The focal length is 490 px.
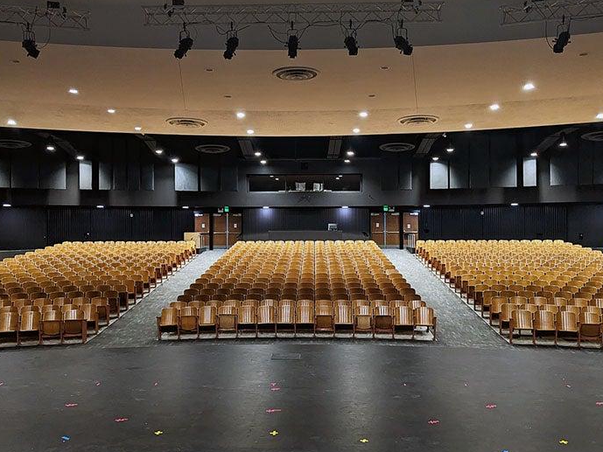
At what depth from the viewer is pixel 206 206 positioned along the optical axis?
2374 cm

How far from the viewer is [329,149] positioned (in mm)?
22662

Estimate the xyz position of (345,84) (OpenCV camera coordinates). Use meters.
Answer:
(0.96, -3.11, 10.74)

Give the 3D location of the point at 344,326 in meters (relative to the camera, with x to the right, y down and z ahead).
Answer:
(0.75, 1.75, 8.50)

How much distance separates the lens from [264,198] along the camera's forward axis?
23.8 meters

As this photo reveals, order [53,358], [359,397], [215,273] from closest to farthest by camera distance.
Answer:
[359,397]
[53,358]
[215,273]

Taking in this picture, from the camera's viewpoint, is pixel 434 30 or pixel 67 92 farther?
pixel 67 92

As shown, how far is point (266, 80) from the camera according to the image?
414 inches

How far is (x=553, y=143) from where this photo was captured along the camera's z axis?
21.3m

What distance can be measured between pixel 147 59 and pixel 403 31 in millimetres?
4616

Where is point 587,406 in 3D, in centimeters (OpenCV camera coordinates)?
(294, 186, 501)

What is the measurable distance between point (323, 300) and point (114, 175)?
17.5 meters

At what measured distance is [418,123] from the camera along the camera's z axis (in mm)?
15268

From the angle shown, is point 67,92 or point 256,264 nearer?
point 67,92

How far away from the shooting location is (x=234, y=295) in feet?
30.6

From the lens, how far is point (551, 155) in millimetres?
21839

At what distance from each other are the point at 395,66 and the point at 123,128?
9.85 meters

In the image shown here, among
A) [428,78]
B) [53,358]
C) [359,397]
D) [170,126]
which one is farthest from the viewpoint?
[170,126]

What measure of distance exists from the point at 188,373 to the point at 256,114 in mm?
9692

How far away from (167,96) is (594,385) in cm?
1018

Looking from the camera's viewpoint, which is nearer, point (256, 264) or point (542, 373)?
point (542, 373)

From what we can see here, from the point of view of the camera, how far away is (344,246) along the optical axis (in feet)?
59.9

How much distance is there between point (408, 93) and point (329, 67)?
102 inches
